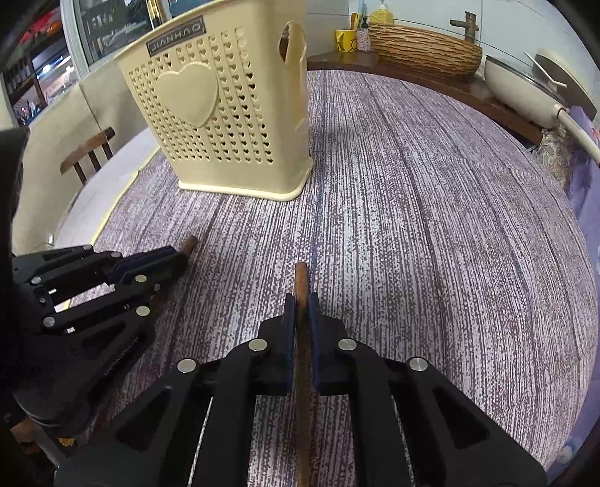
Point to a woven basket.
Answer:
(423,48)

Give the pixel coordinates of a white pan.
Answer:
(525, 94)

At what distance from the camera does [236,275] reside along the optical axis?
0.148 metres

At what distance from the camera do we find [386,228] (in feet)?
0.518

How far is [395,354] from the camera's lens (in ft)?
0.354

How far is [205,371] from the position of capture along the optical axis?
0.216 ft

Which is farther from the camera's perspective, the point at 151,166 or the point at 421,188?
the point at 151,166

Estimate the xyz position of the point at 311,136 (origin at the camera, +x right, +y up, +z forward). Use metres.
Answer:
(0.012, 0.119, 0.241)

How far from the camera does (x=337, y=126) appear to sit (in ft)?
0.819

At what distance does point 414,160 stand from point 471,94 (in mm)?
457

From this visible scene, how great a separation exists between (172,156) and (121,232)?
98mm

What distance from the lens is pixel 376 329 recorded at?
118mm

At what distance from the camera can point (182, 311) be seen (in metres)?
0.134

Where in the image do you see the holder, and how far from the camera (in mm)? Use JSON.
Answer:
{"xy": [225, 123], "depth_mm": 135}

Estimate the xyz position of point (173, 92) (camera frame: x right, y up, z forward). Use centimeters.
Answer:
(-8.7, 10.3, 11.5)

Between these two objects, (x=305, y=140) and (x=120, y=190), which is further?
(x=120, y=190)

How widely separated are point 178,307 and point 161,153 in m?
0.249

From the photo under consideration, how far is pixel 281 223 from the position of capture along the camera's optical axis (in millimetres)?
169

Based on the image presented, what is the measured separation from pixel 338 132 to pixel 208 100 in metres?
0.163

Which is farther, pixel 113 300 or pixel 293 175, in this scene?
pixel 293 175
